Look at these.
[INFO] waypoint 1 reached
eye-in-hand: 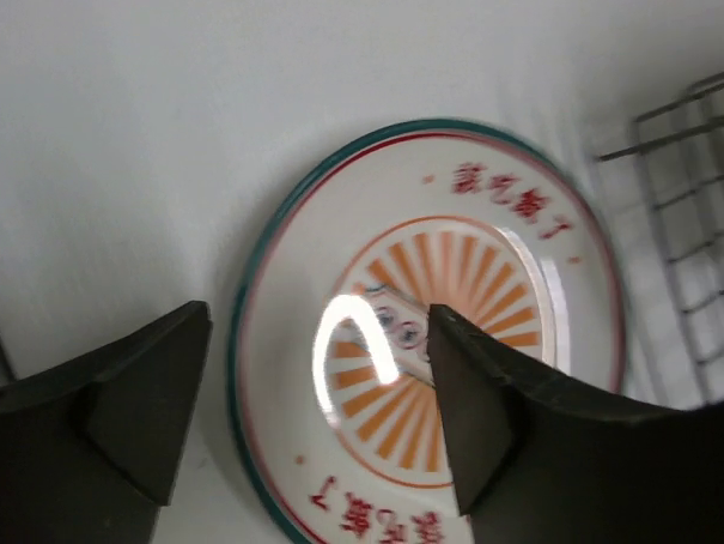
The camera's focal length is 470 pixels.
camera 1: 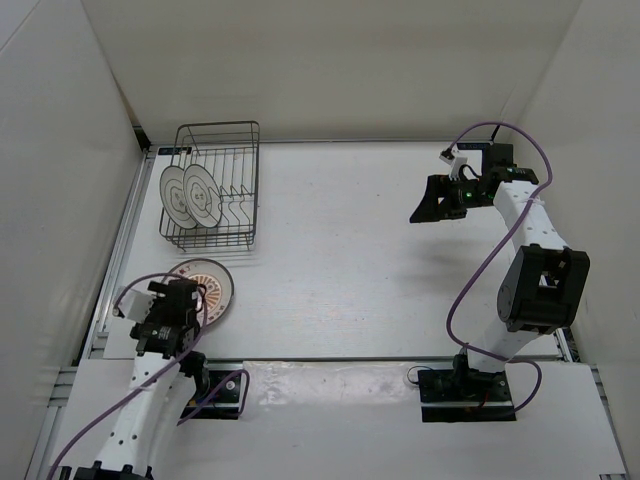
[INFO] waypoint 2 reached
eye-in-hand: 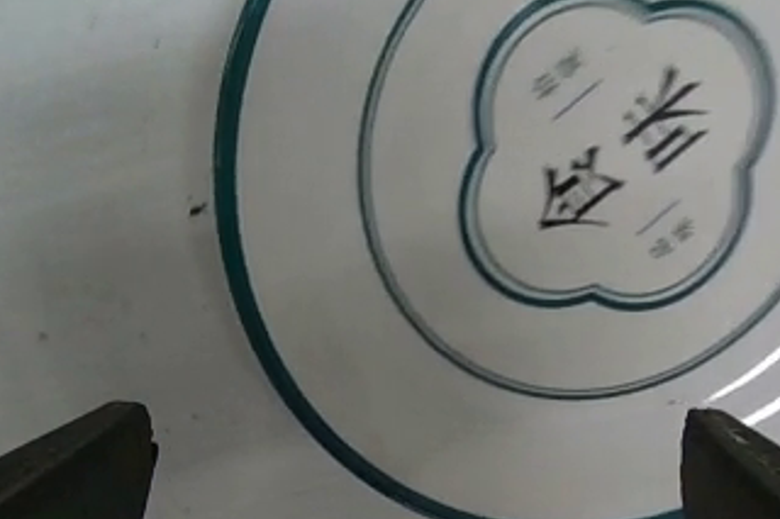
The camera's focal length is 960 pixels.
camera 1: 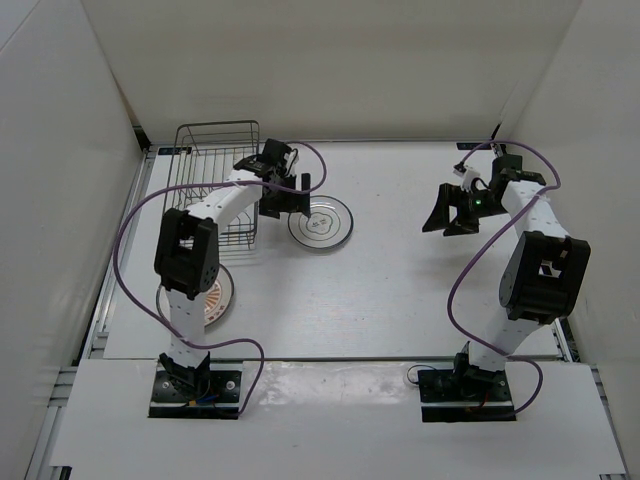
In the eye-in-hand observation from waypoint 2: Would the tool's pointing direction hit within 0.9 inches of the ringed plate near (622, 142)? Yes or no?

no

